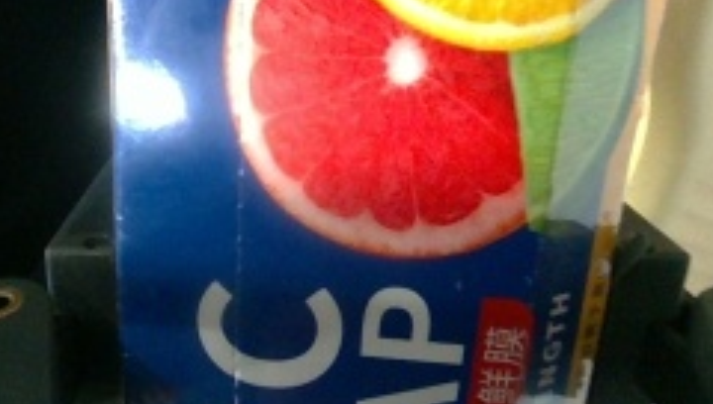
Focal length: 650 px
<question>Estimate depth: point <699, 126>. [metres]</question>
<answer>0.289m</answer>
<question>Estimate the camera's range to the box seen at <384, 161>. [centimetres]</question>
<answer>5.0cm</answer>
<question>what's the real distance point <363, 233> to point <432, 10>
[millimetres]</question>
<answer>18mm</answer>
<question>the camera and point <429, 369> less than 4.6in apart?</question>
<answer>yes</answer>
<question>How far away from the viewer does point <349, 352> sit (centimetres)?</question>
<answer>5.5cm</answer>
